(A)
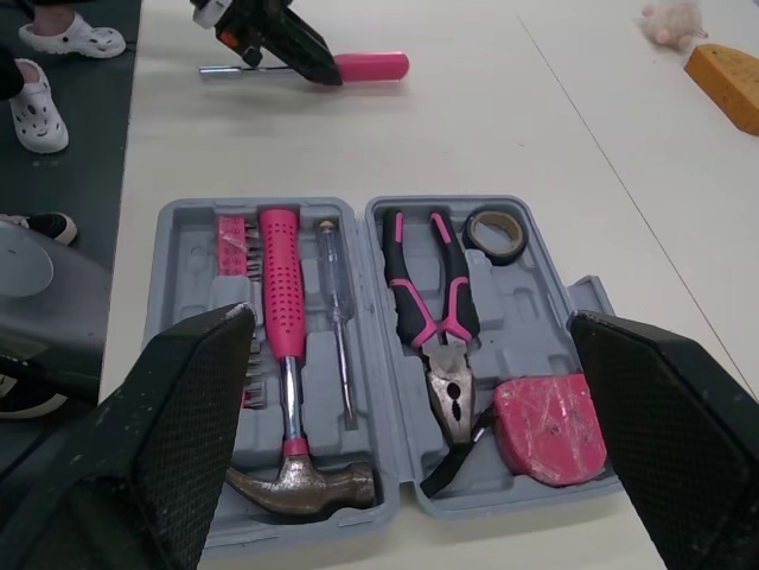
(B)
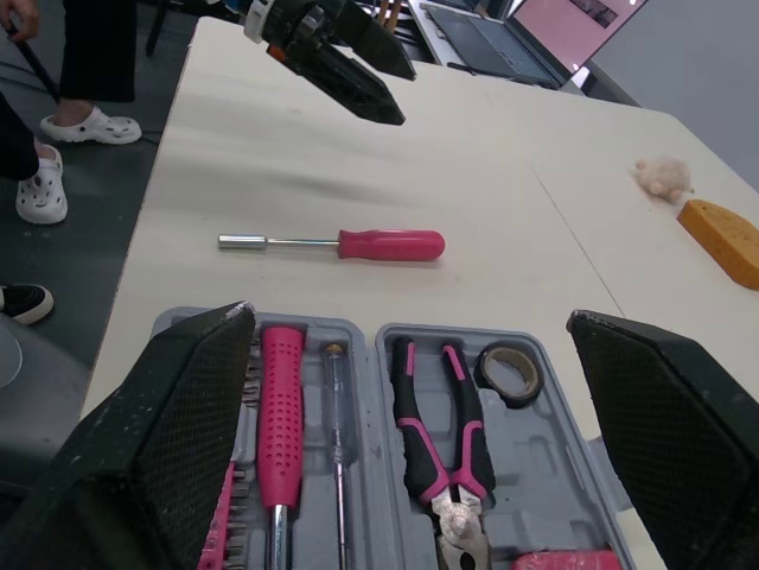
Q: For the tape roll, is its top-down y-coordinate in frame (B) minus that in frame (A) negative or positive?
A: Positive
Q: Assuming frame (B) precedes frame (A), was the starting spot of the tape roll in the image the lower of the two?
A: Yes
